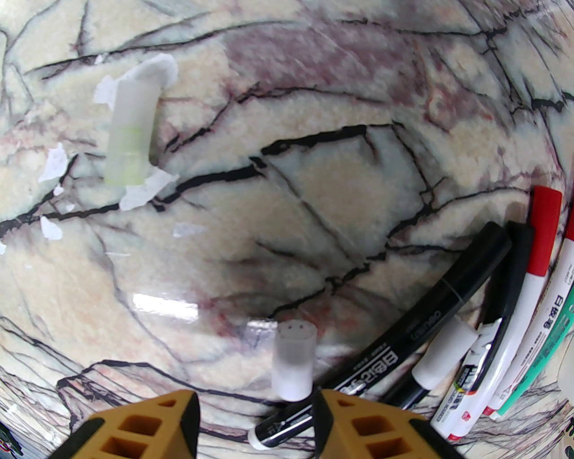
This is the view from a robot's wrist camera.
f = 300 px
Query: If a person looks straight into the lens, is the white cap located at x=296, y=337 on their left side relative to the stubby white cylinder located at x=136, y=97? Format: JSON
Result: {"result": "yes"}
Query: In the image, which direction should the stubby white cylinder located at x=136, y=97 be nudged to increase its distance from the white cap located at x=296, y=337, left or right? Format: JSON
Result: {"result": "left"}
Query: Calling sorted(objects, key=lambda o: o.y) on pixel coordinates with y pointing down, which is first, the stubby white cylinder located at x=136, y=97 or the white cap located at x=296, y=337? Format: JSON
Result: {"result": "the stubby white cylinder"}
